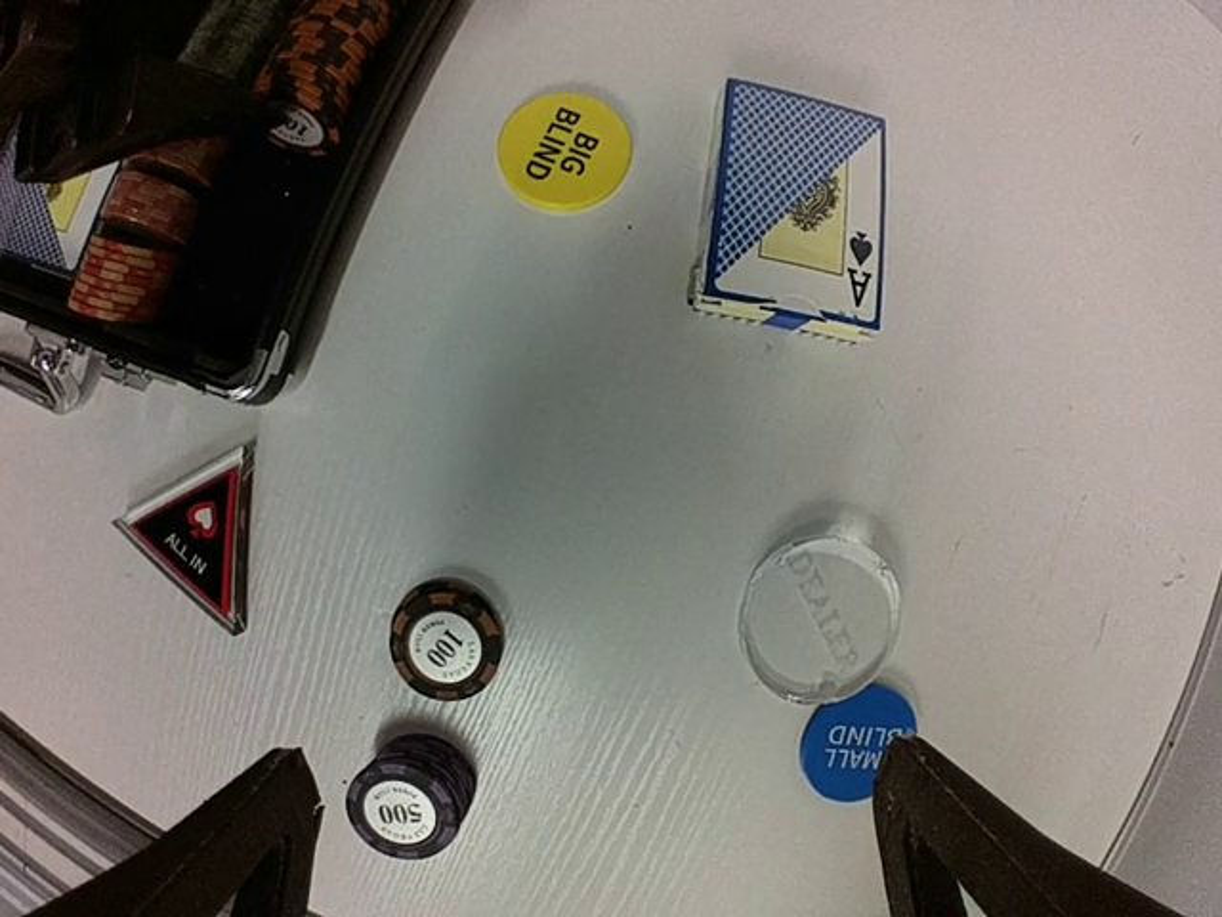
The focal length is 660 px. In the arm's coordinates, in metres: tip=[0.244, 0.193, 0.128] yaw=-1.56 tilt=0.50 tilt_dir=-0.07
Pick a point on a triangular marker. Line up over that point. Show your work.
Triangular marker: pixel (193, 526)
Spot straight below the gripper: (575, 620)
Offset right in the image ≈ -0.144 m
Offset up in the image ≈ 0.034 m
Image right, in the arm's axes = (cos(yaw), sin(yaw)) = (cos(-1.56), sin(-1.56)) = (0.011, -1.000)
Image up, in the arm's axes = (-sin(yaw), cos(yaw)) = (1.000, 0.011)
Move = offset right * image right + offset up * image up = -0.144 * (0.011, -1.000) + 0.034 * (1.000, 0.011) = (0.032, 0.144) m
New position = tip + move = (0.244, 0.193) + (0.032, 0.144) = (0.276, 0.337) m
Length of the move = sqrt(0.032^2 + 0.144^2) = 0.148 m
Lined up before moving (within 0.02 m)? 0.148 >= 0.02, so no
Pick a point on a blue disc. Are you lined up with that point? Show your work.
Blue disc: pixel (846, 740)
Spot straight below the gripper: (575, 620)
Offset right in the image ≈ 0.103 m
Offset up in the image ≈ -0.053 m
Image right, in the arm's axes = (cos(yaw), sin(yaw)) = (cos(-1.56), sin(-1.56)) = (0.011, -1.000)
Image up, in the arm's axes = (-sin(yaw), cos(yaw)) = (1.000, 0.011)
Move = offset right * image right + offset up * image up = 0.103 * (0.011, -1.000) + (-0.053) * (1.000, 0.011) = (-0.052, -0.104) m
New position = tip + move = (0.244, 0.193) + (-0.052, -0.104) = (0.192, 0.089) m
Length of the move = sqrt((-0.052)^2 + (-0.104)^2) = 0.116 m
Lined up (within 0.02 m)? 0.116 >= 0.02, so no
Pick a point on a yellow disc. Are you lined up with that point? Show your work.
Yellow disc: pixel (566, 144)
Spot straight below the gripper: (575, 620)
Offset right in the image ≈ -0.002 m
Offset up in the image ≈ 0.174 m
Image right, in the arm's axes = (cos(yaw), sin(yaw)) = (cos(-1.56), sin(-1.56)) = (0.011, -1.000)
Image up, in the arm's axes = (-sin(yaw), cos(yaw)) = (1.000, 0.011)
Move = offset right * image right + offset up * image up = -0.002 * (0.011, -1.000) + 0.174 * (1.000, 0.011) = (0.174, 0.004) m
New position = tip + move = (0.244, 0.193) + (0.174, 0.004) = (0.418, 0.197) m
Length of the move = sqrt(0.174^2 + 0.004^2) = 0.174 m
Lined up (within 0.02 m)? 0.174 >= 0.02, so no
